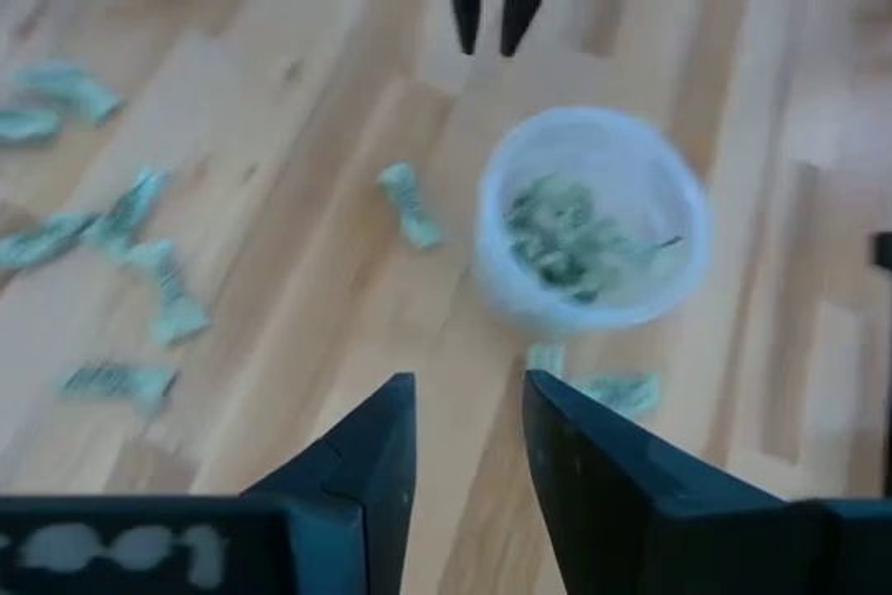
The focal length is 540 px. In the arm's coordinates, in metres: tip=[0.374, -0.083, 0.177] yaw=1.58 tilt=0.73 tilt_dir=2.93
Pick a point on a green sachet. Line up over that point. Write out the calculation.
Green sachet: pixel (53, 80)
Going straight down, the gripper lands at: (380, 462)
Gap right in the picture ≈ -0.196 m
Gap up in the picture ≈ 0.206 m
Picture right, in the arm's axes = (cos(yaw), sin(yaw)) = (cos(1.58), sin(1.58)) = (-0.009, 1.000)
Picture up, in the arm's axes = (-sin(yaw), cos(yaw)) = (-1.000, -0.009)
Move = gap right × picture right + gap up × picture up = -0.196 × (-0.009, 1.000) + 0.206 × (-1.000, -0.009) = (-0.204, -0.198) m
Target = tip + move = (0.374, -0.083) + (-0.204, -0.198) = (0.170, -0.281) m
Length of the move = √((-0.204)² + (-0.198)²) = 0.284 m
Already lined up (within 0.02 m)? 0.284 ≥ 0.02, so no
